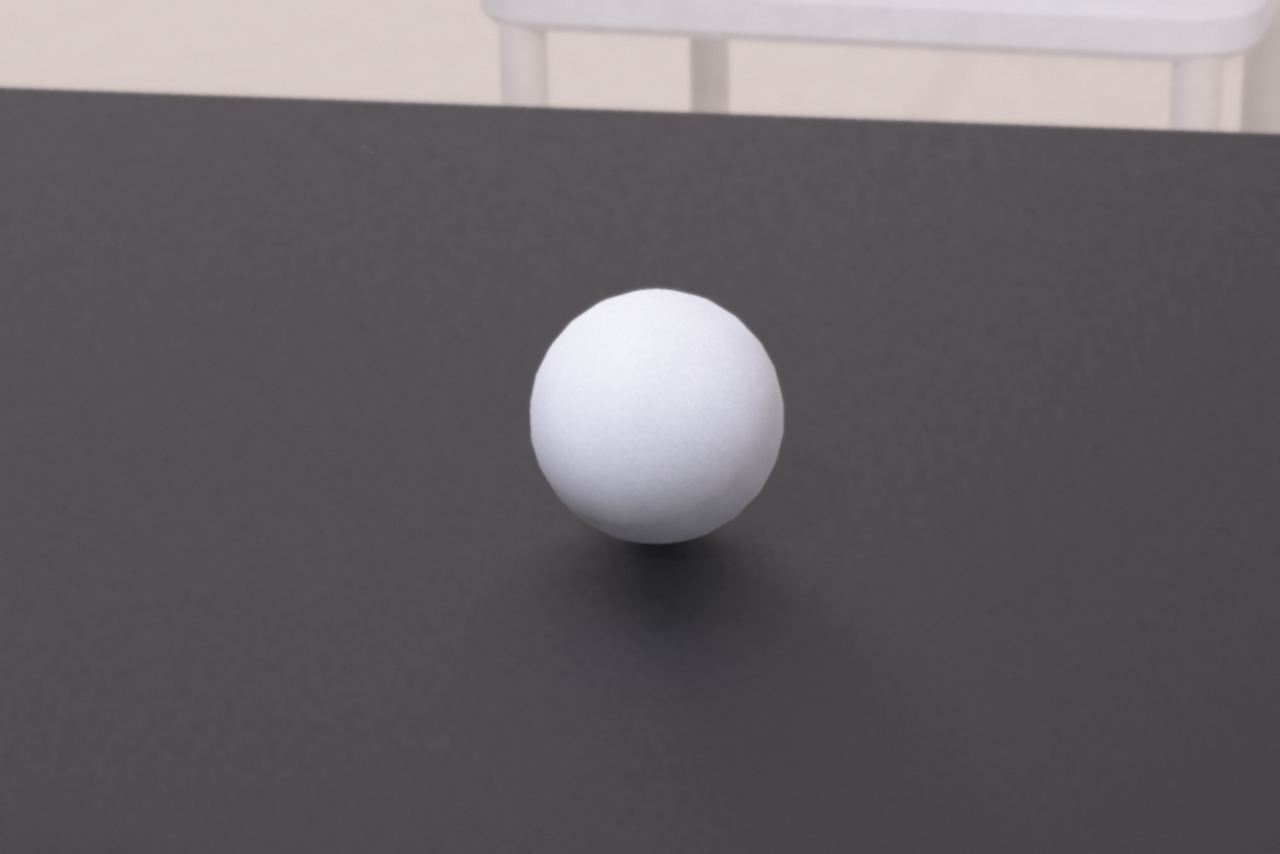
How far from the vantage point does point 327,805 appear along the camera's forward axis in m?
0.408

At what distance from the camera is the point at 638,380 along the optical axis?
0.468 m

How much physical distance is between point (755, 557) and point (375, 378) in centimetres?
11.7

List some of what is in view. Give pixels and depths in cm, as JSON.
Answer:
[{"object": "ball", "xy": [656, 416], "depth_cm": 46.7}]

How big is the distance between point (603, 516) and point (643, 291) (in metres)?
0.039

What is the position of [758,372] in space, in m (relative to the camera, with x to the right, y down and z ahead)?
(0.020, -0.009, 0.478)

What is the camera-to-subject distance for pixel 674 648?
0.454 metres

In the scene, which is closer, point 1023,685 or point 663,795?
point 663,795

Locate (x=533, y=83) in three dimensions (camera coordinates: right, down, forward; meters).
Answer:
(-0.060, -0.195, 1.643)

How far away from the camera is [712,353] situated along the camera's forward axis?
47.2 centimetres

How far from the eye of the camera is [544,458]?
481mm

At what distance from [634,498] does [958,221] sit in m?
0.211

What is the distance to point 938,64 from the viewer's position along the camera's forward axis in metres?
3.294

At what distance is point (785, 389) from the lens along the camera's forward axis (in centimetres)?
56.1

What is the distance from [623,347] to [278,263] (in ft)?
0.625

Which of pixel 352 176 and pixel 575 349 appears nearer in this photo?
pixel 575 349

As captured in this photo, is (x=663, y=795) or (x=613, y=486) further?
(x=613, y=486)

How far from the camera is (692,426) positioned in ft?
1.536
